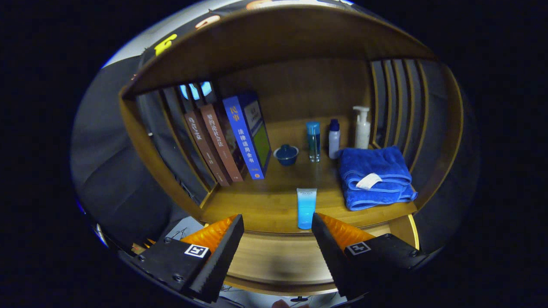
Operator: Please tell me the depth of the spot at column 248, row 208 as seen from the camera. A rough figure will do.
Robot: That's 312 mm.
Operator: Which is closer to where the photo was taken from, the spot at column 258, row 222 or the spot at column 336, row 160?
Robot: Closer: the spot at column 258, row 222
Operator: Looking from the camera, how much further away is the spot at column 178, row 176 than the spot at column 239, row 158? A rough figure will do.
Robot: I'd say 689 mm.
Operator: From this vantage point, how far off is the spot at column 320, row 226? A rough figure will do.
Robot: The spot at column 320, row 226 sits about 110 mm away.
